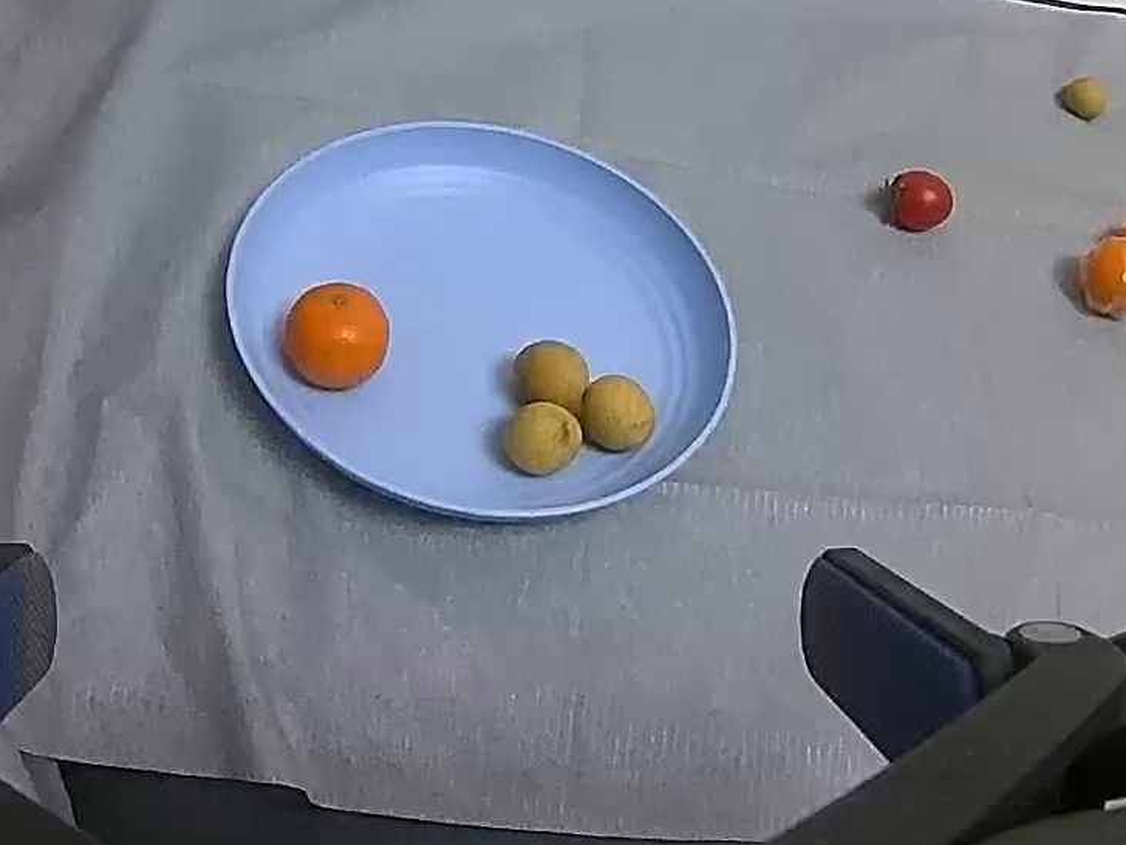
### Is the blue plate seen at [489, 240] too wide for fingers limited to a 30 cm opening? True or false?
false

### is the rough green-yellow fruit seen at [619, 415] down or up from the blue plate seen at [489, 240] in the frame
down

